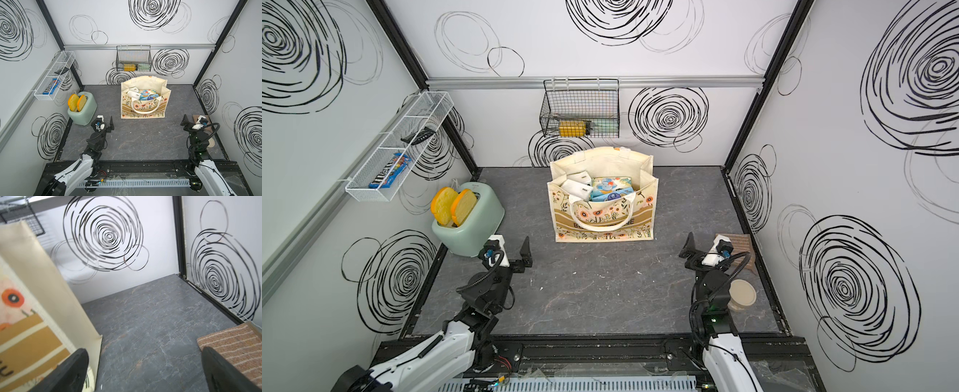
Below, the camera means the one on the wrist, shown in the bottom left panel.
the bag at pixel (11, 307) or the brown striped cloth at pixel (247, 345) closer to fingers
[1] the brown striped cloth [2] the bag
-> [2]
